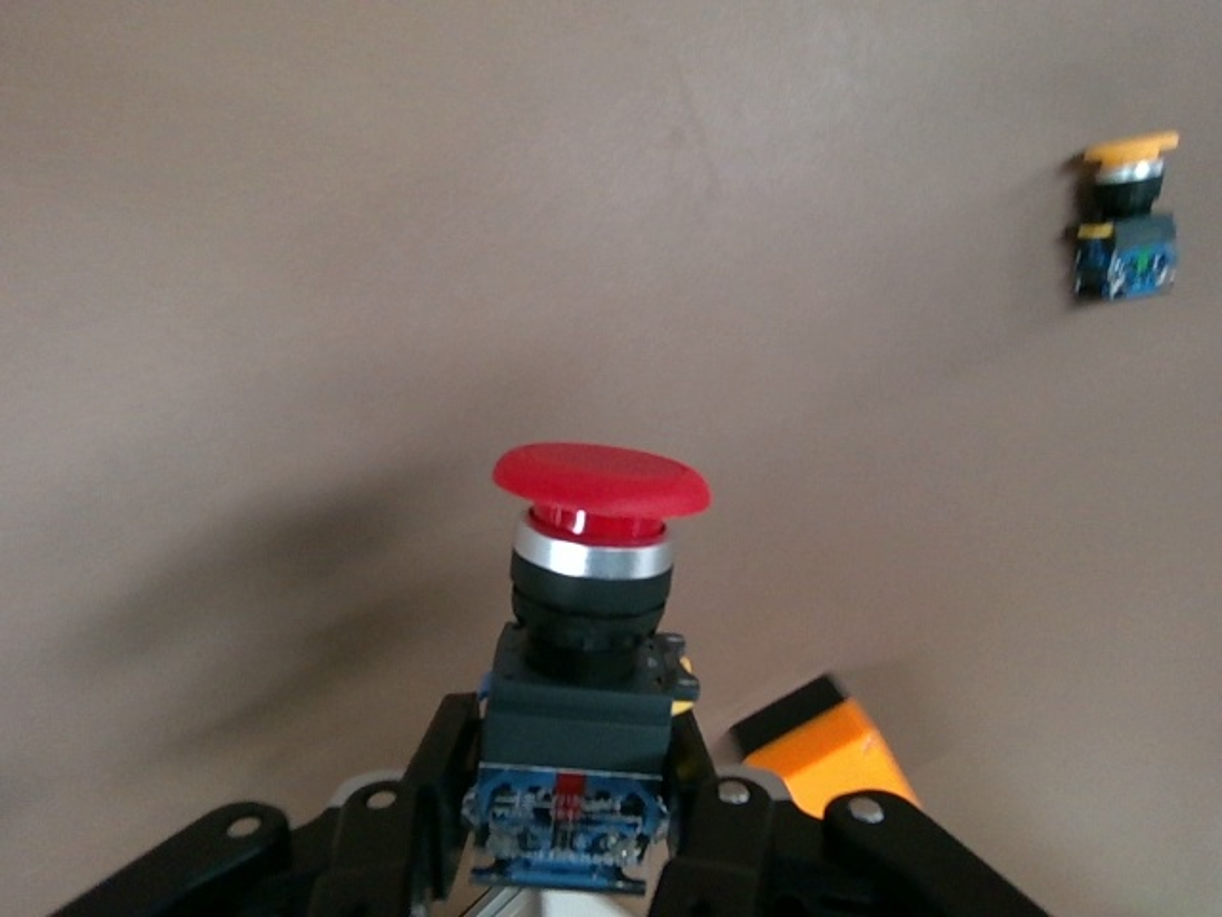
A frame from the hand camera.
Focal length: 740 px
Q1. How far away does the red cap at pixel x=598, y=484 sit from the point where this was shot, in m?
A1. 0.120

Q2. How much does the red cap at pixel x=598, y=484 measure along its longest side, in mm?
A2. 35

